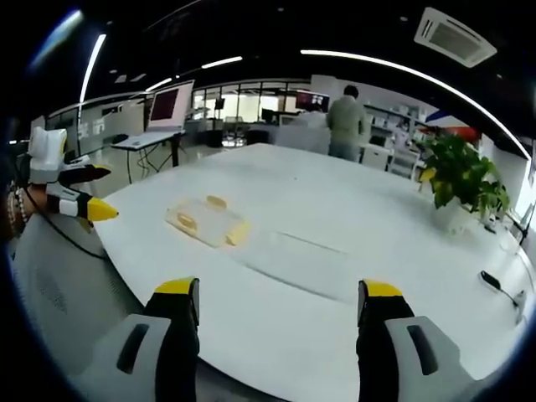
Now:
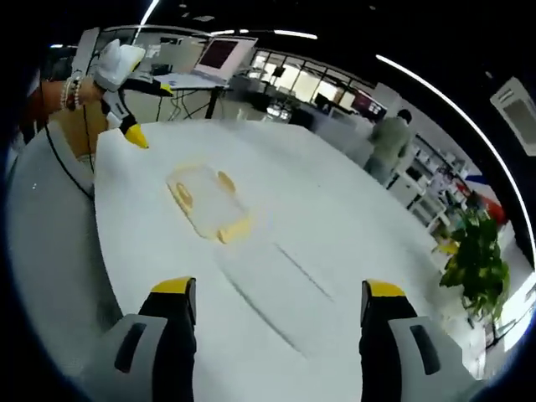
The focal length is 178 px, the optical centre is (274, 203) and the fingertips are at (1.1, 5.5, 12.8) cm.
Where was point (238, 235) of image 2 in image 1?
[243, 236]
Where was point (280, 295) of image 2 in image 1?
[300, 265]
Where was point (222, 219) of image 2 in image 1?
[225, 229]
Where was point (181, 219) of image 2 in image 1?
[190, 241]
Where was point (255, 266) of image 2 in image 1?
[269, 252]
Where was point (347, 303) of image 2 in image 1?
[362, 251]
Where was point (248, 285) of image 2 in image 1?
[271, 268]
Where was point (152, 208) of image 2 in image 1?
[161, 242]
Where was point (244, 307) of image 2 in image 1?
[274, 284]
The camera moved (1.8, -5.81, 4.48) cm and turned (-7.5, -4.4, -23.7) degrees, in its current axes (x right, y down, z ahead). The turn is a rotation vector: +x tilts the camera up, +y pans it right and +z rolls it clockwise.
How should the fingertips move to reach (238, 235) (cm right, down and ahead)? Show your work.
Same point in image 1: (243, 236)
Lens distortion: small
Corrected for the turn = (243, 236) rotated by (7.5, 4.4, 23.7) degrees = (251, 201)
Disparity in y = 201 - 235 = -34 px
Pixels from centre = 201 - 203 = -2 px
Depth = (focal length * move down - pixels from centre * move ahead) / disparity = (178 * (-5.81) - (-2) * 4.48) / (-34) = (-1034.18 - (-8.96)) / (-34) = -1025.22 / (-34) = 30.2 cm
Right of the camera ~ -6.1 cm
Down from the camera ~ 5.6 cm
From the fingertips = (right, down, depth) - fingertips = (-6.1, 5.6, 30.2) - (1.1, 5.5, 12.8) = (-7.2, 0.1, 17.4) cm
Between the fingers? no
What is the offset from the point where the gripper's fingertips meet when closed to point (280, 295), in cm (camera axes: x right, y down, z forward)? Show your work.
Same point in image 1: (300, 265)
Lens distortion: too large to triangulate
Depth by eye ~ 24.0 cm
Right of the camera ~ 0.9 cm
Down from the camera ~ 13.6 cm
From the fingertips = (right, down, depth) - fingertips = (0.9, 13.6, 24.0) - (1.1, 5.5, 12.8) = (-0.2, 8.1, 11.2) cm
Between the fingers? no
